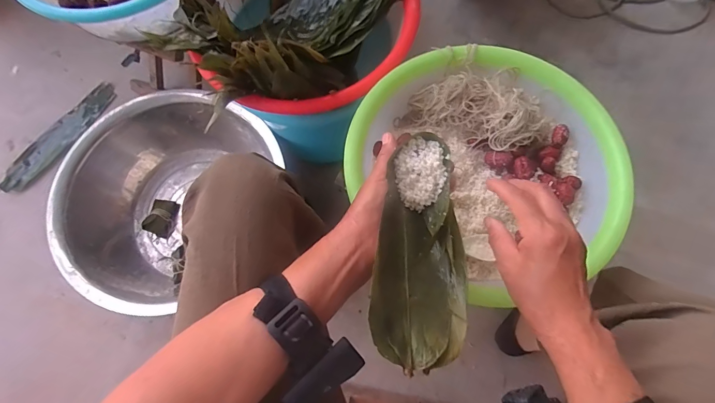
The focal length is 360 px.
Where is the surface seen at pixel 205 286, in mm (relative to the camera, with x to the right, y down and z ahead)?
(-139, 78, 328)

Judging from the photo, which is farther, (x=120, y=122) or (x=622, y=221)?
(x=120, y=122)

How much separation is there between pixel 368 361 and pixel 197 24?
704 millimetres

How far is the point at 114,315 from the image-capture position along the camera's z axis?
795 millimetres

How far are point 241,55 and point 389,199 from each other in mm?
295

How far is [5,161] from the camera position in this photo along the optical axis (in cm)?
101.1

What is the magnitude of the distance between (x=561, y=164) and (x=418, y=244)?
1.093 feet

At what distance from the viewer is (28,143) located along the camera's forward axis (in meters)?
0.98

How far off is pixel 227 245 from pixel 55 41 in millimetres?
895

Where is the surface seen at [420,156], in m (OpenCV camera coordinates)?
(0.065, -0.047, 0.370)

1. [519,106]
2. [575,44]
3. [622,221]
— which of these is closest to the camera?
[622,221]

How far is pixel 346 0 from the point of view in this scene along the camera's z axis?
1.939 ft

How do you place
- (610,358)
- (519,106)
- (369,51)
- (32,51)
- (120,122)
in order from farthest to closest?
(32,51), (120,122), (369,51), (519,106), (610,358)

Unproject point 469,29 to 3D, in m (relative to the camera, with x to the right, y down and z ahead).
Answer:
(0.320, -0.491, 1.022)

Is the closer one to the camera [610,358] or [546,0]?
[610,358]

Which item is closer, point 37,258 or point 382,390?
point 382,390

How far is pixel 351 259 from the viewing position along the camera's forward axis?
1.079 ft

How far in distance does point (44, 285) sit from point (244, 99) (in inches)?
27.68

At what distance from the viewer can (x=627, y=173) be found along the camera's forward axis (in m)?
0.47

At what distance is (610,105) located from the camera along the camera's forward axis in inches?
35.03

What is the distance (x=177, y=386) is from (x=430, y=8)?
108.5 cm

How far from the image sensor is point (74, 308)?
2.656 ft

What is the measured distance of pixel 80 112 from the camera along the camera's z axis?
963 mm
